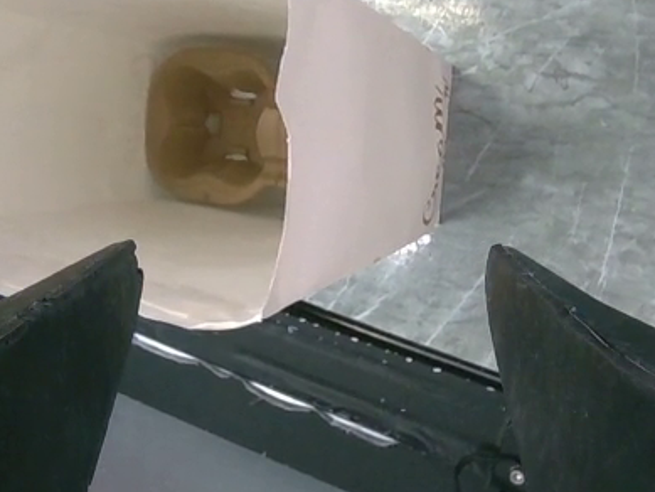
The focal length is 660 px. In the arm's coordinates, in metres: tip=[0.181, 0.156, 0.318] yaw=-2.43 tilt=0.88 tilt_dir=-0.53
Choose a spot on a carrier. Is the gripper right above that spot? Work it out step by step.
Carrier: pixel (216, 125)
Spot straight below the gripper: (500, 181)
Offset right in the image ≈ -0.207 m
Offset up in the image ≈ 0.039 m
Image right, in the arm's axes = (cos(yaw), sin(yaw)) = (cos(-2.43), sin(-2.43)) = (-0.757, -0.653)
Image up, in the arm's axes = (-sin(yaw), cos(yaw)) = (0.653, -0.757)
Move = offset right × image right + offset up × image up = -0.207 × (-0.757, -0.653) + 0.039 × (0.653, -0.757) = (0.182, 0.106) m
Goal = tip + move = (0.181, 0.156) + (0.182, 0.106) = (0.363, 0.262) m
Distance to move = √(0.182² + 0.106²) = 0.211 m
Lined up (within 0.02 m)? 0.211 ≥ 0.02, so no
